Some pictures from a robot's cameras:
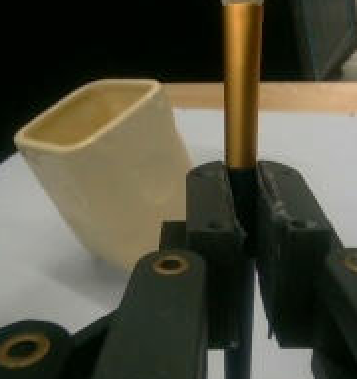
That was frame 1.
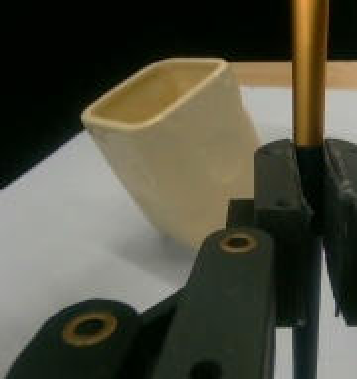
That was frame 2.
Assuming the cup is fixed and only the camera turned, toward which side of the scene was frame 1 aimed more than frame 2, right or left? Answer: Right
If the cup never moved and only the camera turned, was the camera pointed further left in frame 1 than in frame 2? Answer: No
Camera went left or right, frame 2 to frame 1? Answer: Right
